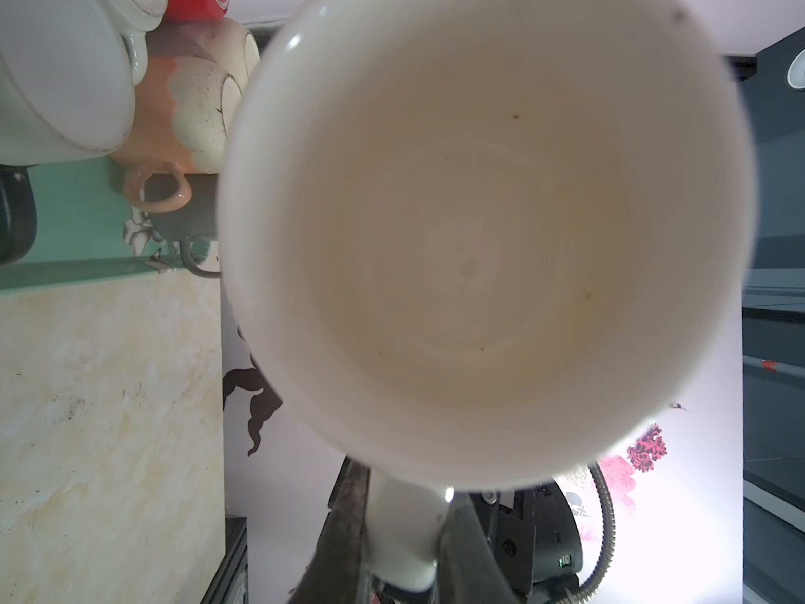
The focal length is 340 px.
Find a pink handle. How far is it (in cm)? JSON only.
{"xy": [145, 171], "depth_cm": 28.7}
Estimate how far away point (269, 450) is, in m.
0.588
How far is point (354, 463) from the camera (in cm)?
9.1
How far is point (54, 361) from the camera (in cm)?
23.5
